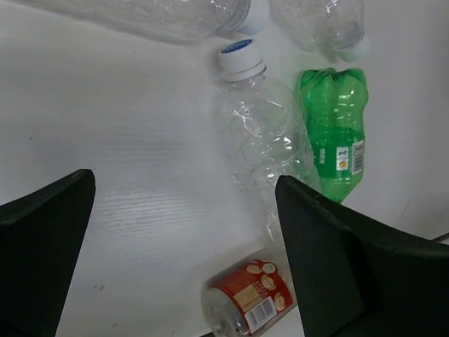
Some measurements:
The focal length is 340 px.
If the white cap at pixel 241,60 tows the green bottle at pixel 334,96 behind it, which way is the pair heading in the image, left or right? left
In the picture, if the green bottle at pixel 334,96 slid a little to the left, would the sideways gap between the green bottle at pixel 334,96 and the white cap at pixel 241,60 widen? no
